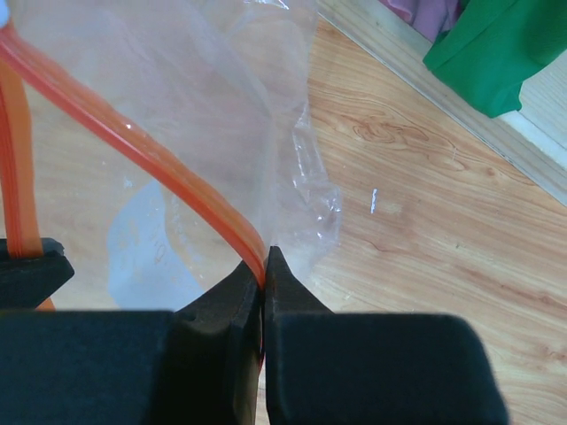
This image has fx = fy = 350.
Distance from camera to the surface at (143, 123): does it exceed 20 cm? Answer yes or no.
Yes
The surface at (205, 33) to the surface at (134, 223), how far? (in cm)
20 cm
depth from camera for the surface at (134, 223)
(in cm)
34 cm
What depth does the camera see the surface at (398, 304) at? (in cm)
37 cm
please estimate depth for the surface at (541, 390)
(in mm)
392 mm
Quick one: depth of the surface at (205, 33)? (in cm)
34 cm
